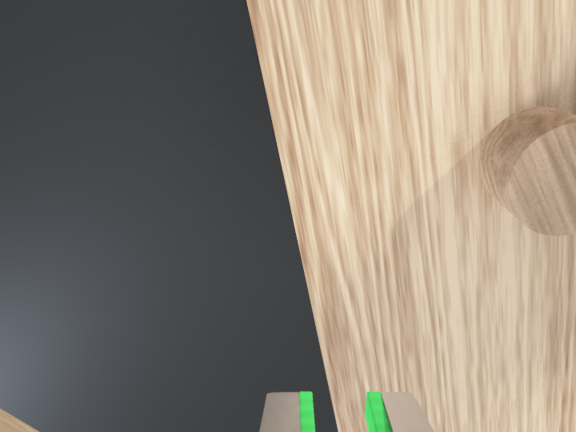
Please verify whether the lens is less than 10 inches from the cylinder seen at (534, 169). (yes/no)
Answer: yes
At what distance from the camera does the point at (366, 190) appear?
Answer: The camera sees the point at (366, 190) at a depth of 6.6 inches.
Find the depth of the point at (118, 122).
Answer: The picture puts the point at (118, 122) at a depth of 6.3 inches.
What's the distance from my viewpoint to the point at (454, 269)?
Answer: In this image, the depth of the point at (454, 269) is roughly 7.0 inches.
Report the depth value at the point at (537, 167).
Answer: Measured from the camera, the point at (537, 167) is 5.3 inches away.
